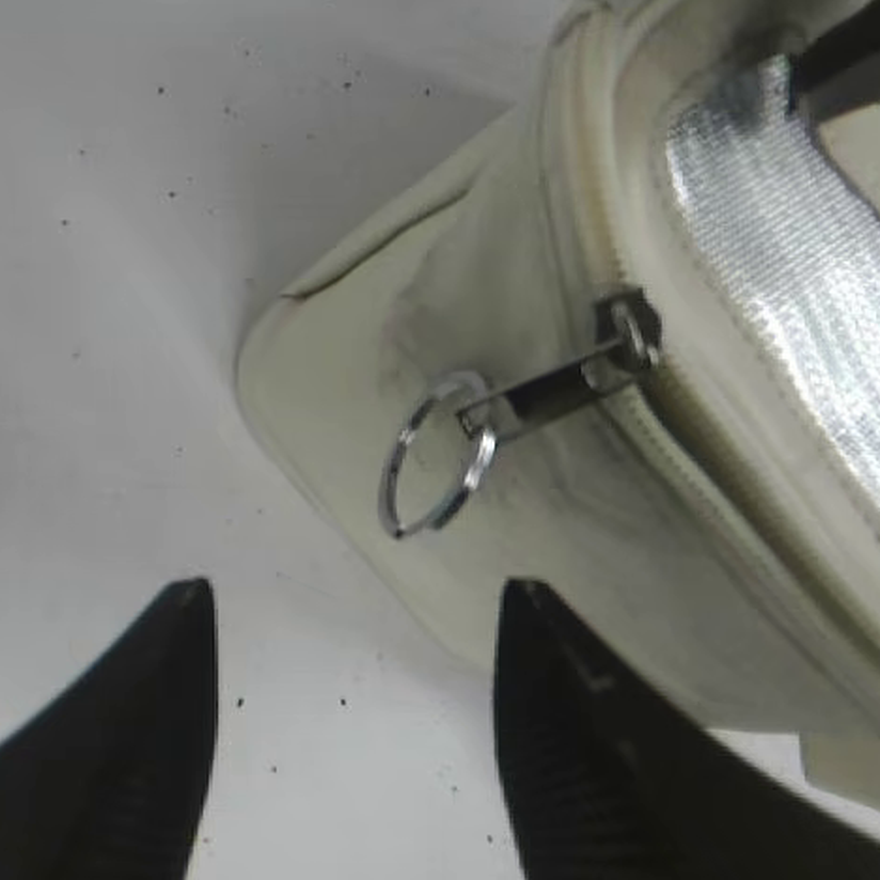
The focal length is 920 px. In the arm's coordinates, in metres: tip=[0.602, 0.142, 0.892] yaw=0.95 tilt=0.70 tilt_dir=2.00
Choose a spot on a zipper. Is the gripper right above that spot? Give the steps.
Zipper: at (619, 298)
Where the gripper would land: (157, 624)
Offset right in the image ≈ 0.037 m
Offset up in the image ≈ 0.048 m
Image right, in the arm's axes = (cos(yaw), sin(yaw)) = (cos(0.95), sin(0.95)) = (0.582, 0.813)
Image up, in the arm's axes = (-sin(yaw), cos(yaw)) = (-0.813, 0.582)
Move = offset right × image right + offset up × image up = 0.037 × (0.582, 0.813) + 0.048 × (-0.813, 0.582) = (-0.017, 0.058) m
New position = tip + move = (0.602, 0.142) + (-0.017, 0.058) = (0.585, 0.200) m
Distance to move = √((-0.017)² + 0.058²) = 0.060 m
Lined up (within 0.02 m)? 0.060 ≥ 0.02, so no
